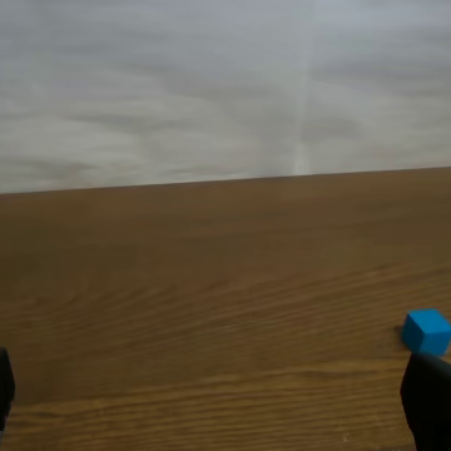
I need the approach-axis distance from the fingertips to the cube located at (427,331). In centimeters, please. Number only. 19.3
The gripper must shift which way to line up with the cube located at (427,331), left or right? right
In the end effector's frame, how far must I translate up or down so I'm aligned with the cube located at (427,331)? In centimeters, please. down 14.6
